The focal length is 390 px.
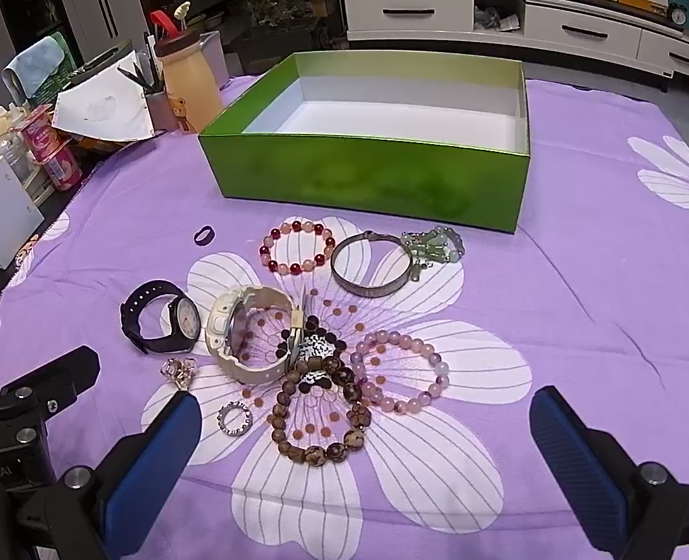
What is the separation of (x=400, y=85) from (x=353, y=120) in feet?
0.237

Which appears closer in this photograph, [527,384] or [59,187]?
[527,384]

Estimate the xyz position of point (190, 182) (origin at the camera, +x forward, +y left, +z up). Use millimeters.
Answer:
(406, 173, 109)

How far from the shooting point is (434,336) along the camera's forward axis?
247mm

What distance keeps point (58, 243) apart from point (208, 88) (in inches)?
10.91

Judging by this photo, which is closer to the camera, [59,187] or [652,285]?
[652,285]

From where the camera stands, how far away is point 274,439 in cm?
21.5

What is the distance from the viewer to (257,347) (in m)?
0.262

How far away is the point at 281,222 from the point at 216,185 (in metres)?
0.108

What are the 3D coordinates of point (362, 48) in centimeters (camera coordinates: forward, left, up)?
(172.1, -7.6, 115.6)

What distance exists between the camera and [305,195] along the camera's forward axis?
0.337 m

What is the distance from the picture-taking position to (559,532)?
6.10 inches

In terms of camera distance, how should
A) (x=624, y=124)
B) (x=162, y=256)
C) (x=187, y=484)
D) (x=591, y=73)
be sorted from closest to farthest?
(x=187, y=484)
(x=162, y=256)
(x=624, y=124)
(x=591, y=73)

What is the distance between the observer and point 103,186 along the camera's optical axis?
17.45 inches

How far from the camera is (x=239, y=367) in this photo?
221mm

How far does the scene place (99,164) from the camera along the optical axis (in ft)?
1.627

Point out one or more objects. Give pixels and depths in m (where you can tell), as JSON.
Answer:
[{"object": "red bead bracelet", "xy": [297, 249]}, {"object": "metal bangle", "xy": [372, 266]}, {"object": "black watch", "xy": [160, 316], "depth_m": 0.291}, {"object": "silver ring", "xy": [235, 418]}, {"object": "pink bead bracelet", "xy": [399, 373]}, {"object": "cream watch", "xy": [246, 335], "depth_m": 0.269}]

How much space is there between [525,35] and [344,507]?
1.955 m
